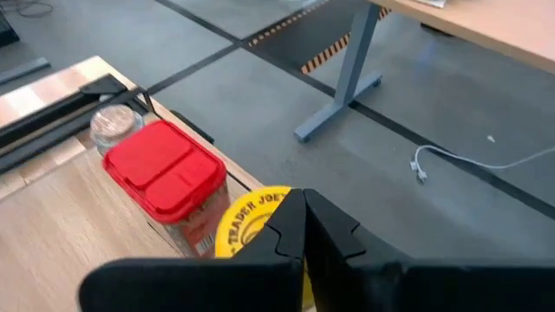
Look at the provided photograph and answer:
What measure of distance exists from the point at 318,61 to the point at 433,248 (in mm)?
1214

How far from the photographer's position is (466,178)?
1.250 meters

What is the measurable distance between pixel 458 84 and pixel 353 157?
35.32 inches

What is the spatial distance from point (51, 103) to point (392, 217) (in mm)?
1121

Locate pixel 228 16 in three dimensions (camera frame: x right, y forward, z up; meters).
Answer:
(-0.357, 2.097, 1.031)

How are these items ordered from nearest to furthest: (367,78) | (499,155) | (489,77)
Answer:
(499,155) < (367,78) < (489,77)

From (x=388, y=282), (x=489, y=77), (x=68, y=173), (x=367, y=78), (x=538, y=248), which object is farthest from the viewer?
(x=489, y=77)

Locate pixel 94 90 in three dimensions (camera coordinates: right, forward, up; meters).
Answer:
(-0.318, 0.491, 0.112)

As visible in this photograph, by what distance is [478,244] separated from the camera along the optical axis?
1.072 metres

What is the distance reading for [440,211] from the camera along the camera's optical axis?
3.776 ft

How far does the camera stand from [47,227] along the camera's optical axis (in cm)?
21.8

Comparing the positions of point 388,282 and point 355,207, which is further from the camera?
point 355,207

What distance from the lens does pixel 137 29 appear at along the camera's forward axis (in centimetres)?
197.7

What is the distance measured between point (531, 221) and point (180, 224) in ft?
4.842

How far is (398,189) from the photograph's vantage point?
3.964 ft

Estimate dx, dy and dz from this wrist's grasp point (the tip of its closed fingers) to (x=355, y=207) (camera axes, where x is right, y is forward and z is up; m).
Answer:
(0.309, 1.047, -0.195)

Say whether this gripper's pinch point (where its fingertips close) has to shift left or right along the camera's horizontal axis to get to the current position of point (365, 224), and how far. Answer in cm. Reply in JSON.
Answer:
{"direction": "right", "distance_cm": 33.7}

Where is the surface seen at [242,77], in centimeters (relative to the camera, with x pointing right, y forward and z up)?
(-19.8, 163.9, 44.7)

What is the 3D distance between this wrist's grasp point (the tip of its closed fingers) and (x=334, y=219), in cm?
3.1

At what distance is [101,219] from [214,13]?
7.264 ft

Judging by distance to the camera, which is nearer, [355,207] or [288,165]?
[355,207]

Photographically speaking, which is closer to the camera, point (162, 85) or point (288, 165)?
point (288, 165)

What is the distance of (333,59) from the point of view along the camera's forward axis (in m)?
1.787

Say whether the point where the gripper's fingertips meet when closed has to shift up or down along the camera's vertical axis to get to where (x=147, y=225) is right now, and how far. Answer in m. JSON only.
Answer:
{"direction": "down", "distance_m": 0.037}

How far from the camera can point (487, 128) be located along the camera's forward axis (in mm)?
1438

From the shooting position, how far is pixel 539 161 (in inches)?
51.89

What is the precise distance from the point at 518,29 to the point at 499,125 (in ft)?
3.513
